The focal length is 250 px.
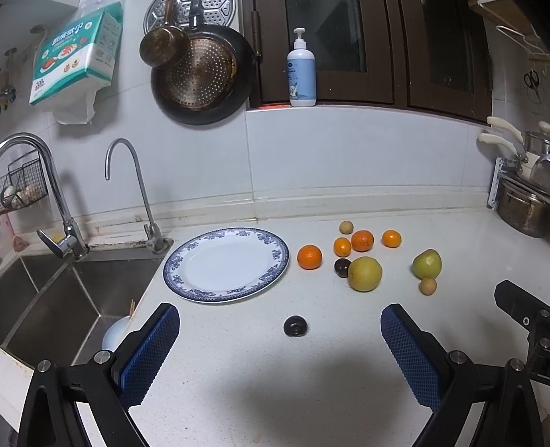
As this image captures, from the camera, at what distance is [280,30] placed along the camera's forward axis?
0.444 metres

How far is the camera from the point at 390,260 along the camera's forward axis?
0.386m

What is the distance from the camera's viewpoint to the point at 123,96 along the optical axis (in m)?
0.433

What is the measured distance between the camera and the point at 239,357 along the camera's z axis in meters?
0.245

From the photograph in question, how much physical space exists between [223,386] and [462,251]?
47.3cm

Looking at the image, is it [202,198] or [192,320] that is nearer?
[192,320]

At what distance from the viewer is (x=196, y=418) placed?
0.175 m

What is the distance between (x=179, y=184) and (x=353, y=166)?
403 mm

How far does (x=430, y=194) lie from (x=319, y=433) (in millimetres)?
593

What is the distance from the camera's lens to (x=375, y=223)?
1.674 ft

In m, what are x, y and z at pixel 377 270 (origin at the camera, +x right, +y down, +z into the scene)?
(0.140, 0.063, 0.311)

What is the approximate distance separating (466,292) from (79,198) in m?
0.915

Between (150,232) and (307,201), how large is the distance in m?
0.355

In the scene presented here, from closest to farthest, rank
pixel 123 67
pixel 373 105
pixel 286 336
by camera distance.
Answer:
pixel 286 336 → pixel 123 67 → pixel 373 105

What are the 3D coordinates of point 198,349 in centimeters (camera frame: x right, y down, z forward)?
(-9.2, 14.9, 25.5)

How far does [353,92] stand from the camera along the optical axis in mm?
513

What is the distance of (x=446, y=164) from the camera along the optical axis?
0.521 m

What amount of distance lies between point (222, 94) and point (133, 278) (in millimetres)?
443

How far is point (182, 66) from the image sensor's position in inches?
15.07

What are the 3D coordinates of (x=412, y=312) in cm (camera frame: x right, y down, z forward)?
(18.6, 11.7, 27.7)

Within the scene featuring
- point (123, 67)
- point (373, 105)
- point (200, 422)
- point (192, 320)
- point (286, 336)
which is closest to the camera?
point (200, 422)

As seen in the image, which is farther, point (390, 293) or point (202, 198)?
point (202, 198)

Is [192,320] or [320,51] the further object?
[320,51]
